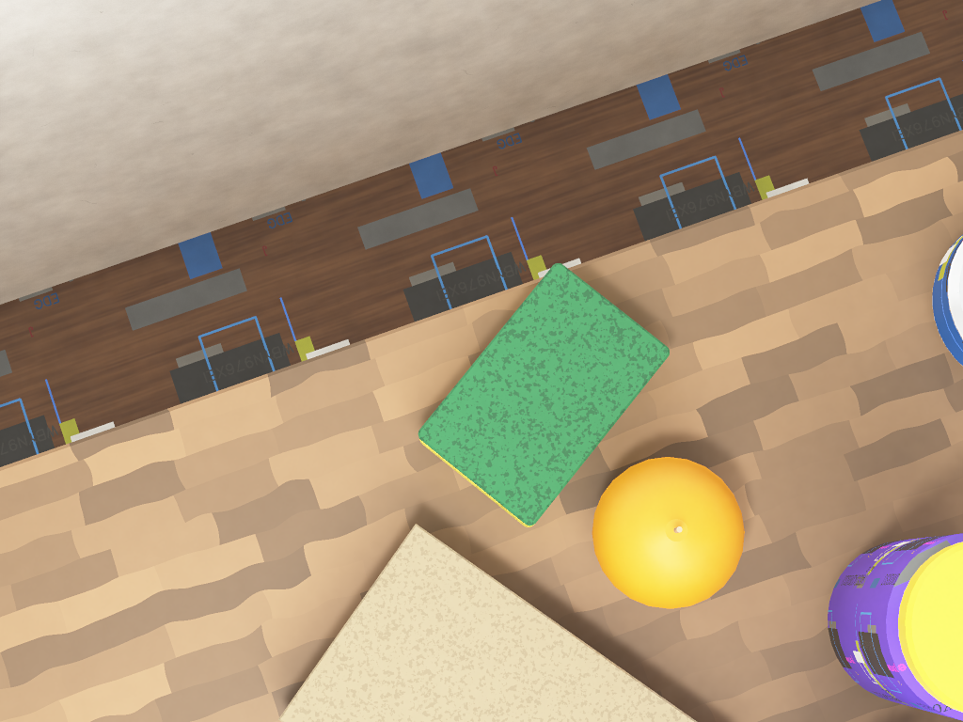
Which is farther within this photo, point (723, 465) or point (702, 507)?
point (723, 465)

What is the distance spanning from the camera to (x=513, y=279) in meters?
1.740

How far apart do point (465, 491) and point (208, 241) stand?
40.17 inches

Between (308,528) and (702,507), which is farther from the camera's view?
(308,528)

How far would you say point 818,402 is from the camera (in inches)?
31.05

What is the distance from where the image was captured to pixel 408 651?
2.414 ft

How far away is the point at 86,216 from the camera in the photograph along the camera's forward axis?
1540 millimetres

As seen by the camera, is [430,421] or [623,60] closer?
[430,421]

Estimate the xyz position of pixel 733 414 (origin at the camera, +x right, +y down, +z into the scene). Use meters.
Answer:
(0.121, 0.026, 0.788)

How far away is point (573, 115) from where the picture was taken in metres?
1.765

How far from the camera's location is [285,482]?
78.2 cm

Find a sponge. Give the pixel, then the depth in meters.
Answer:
(543, 395), 0.761 meters

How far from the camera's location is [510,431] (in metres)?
0.758

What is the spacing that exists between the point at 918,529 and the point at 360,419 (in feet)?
0.889

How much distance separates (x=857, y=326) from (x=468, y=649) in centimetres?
24.4

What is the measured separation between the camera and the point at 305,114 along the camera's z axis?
147.1 cm

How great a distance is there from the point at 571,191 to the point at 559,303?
1.001 metres

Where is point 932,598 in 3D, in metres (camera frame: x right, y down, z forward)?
(0.177, 0.093, 0.642)
